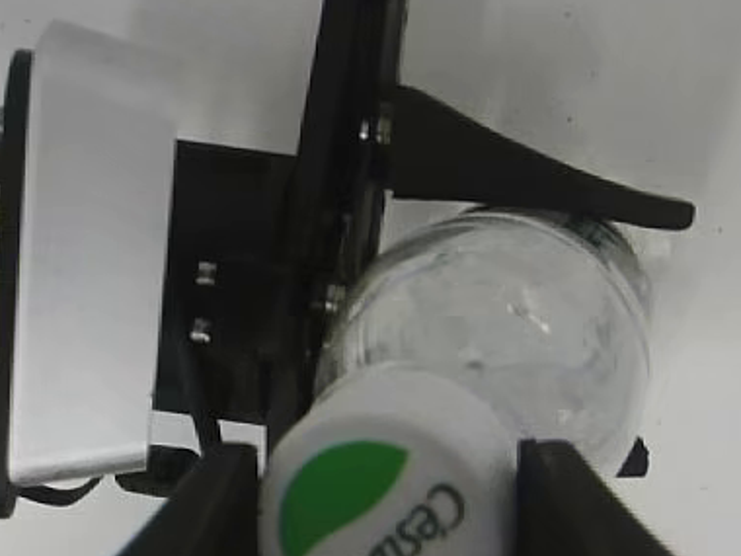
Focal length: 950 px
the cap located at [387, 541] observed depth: 11 centimeters.
